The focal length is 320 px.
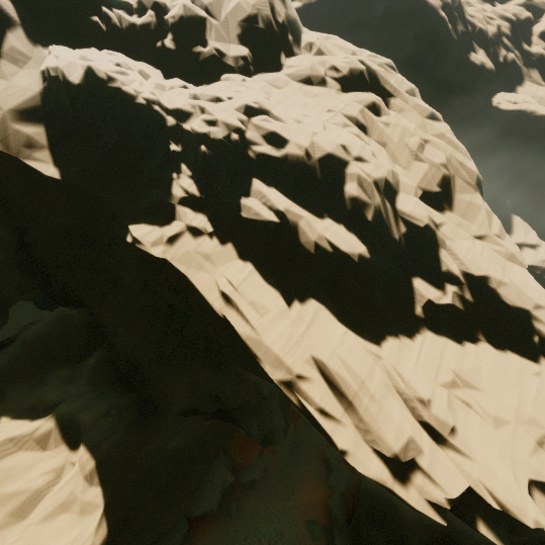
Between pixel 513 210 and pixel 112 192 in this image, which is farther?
pixel 513 210

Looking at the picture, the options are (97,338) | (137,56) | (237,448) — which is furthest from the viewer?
(237,448)

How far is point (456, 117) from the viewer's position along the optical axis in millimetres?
53726

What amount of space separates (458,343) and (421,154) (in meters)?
9.35

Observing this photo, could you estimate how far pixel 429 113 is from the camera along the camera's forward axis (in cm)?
1846

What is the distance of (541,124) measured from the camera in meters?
51.8

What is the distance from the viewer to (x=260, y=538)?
19523mm

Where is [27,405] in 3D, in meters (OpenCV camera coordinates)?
(-9.87, 5.38, 12.37)

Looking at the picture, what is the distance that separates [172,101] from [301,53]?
386 inches

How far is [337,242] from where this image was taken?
42.1 ft

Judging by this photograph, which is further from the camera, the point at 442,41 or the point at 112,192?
the point at 442,41

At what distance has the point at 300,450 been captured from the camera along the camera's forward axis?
92.6 feet

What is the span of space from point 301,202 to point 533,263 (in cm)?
4838

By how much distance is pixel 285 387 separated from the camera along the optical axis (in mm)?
10978

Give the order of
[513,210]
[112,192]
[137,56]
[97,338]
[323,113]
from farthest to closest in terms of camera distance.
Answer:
[513,210] > [137,56] > [323,113] > [97,338] > [112,192]

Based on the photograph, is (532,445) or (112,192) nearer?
(532,445)

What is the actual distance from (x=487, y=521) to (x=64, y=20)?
28579 millimetres

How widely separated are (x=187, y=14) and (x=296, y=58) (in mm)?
6733

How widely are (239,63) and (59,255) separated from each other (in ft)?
48.2

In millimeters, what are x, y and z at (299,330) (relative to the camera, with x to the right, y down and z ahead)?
(981, 2144, 11987)

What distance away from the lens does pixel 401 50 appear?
53.7 meters

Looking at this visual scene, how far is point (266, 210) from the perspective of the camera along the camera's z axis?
43.8ft

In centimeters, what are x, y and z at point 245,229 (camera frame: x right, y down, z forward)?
(-122, -188, 1408)
